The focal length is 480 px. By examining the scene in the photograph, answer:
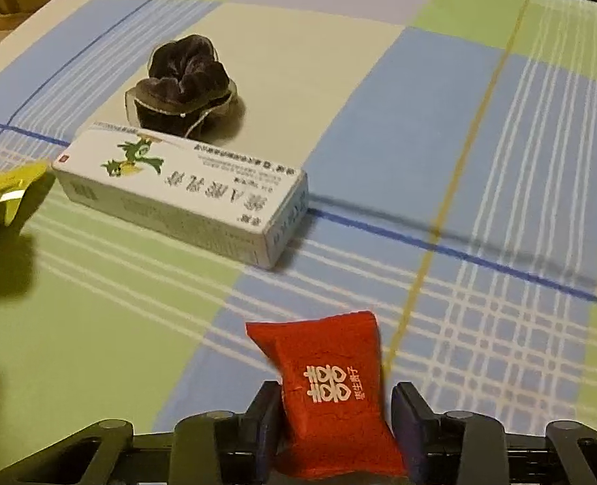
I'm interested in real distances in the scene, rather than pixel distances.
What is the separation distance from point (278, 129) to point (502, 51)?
6.38 inches

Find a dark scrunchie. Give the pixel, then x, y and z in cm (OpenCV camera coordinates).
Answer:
(186, 88), at (-5.6, -7.7, 23.0)

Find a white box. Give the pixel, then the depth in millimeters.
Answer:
(183,195), 201 millimeters

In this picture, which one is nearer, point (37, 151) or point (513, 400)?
point (513, 400)

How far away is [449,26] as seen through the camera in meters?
0.308

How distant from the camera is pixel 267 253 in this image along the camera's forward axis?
19.5cm

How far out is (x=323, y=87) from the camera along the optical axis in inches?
10.73

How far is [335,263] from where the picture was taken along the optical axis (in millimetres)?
203

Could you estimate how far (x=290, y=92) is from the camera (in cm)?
27.3

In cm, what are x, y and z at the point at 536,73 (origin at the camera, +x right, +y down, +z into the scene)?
(14.8, -11.0, 27.2)

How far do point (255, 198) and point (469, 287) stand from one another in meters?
0.094

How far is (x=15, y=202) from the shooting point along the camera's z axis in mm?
227

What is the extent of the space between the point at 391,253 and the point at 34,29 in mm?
395

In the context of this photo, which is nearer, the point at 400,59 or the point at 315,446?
the point at 315,446

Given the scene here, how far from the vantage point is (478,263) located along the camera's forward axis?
0.196m

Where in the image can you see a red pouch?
(333,394)

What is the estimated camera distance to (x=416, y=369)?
0.563ft

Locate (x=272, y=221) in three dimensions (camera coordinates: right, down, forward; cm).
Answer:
(-1.0, -0.8, 19.0)

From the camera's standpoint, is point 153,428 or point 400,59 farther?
point 400,59

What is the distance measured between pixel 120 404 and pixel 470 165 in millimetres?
191
